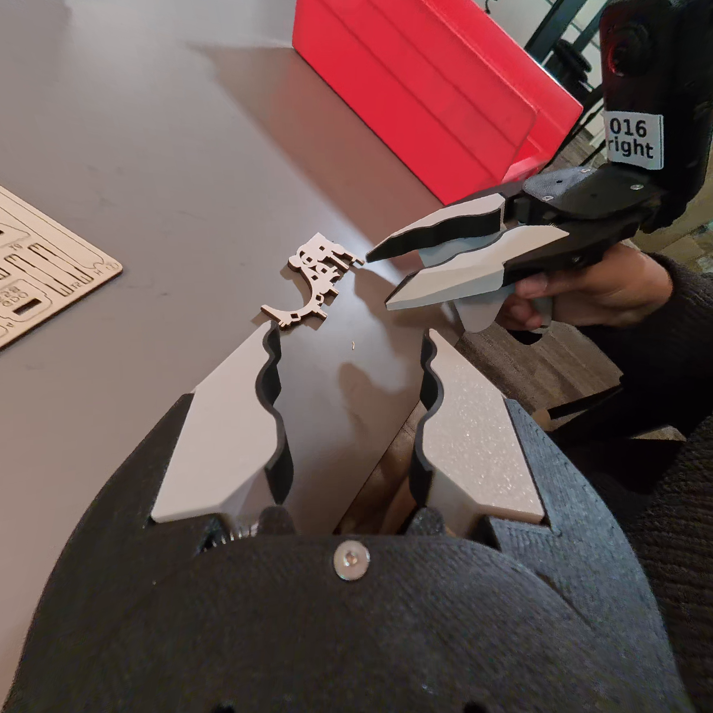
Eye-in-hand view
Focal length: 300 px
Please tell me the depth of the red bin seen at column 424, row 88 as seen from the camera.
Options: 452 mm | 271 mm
271 mm
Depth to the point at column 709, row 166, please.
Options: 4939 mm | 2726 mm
2726 mm
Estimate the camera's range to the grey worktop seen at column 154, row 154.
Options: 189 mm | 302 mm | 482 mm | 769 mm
189 mm
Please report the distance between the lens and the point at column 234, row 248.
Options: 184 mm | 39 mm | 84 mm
184 mm
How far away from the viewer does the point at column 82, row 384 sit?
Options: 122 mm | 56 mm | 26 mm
122 mm
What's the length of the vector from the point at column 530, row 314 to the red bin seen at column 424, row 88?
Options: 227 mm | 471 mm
227 mm
